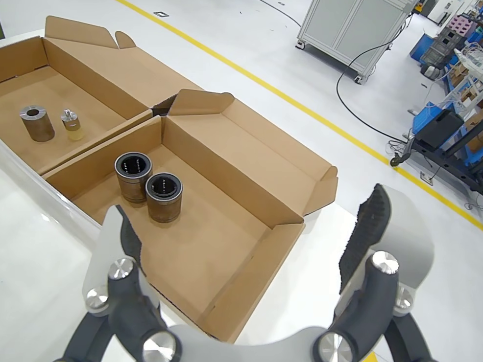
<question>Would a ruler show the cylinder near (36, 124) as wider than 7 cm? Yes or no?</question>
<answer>no</answer>
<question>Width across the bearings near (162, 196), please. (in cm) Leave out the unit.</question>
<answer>4.9</answer>
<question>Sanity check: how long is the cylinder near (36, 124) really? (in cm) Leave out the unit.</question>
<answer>6.1</answer>
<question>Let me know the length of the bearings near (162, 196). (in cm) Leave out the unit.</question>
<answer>8.2</answer>
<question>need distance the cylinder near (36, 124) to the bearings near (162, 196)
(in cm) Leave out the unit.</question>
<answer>26.3</answer>
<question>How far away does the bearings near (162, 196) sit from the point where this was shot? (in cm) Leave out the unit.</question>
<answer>34.0</answer>
